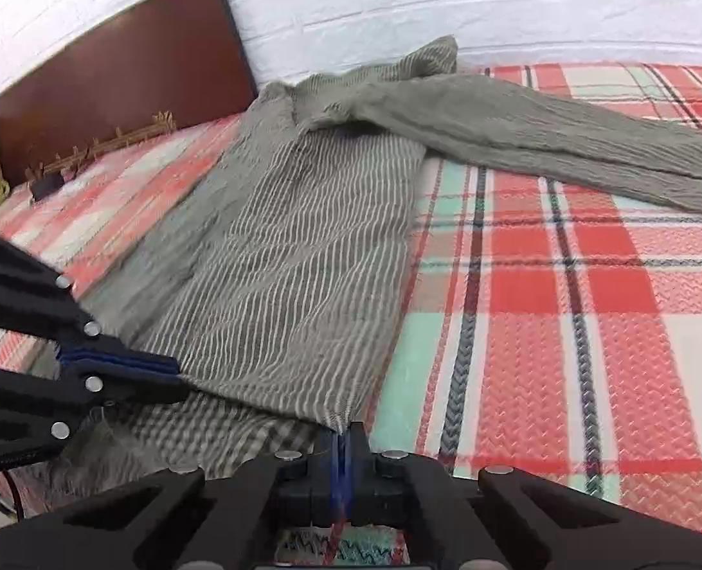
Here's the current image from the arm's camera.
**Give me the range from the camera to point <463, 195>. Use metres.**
0.293 m

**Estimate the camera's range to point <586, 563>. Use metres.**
0.052 m

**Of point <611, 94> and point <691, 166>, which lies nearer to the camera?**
Point <691, 166>

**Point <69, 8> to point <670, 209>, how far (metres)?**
0.808 m

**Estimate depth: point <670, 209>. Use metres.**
0.229 m

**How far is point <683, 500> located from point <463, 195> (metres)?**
0.221 m

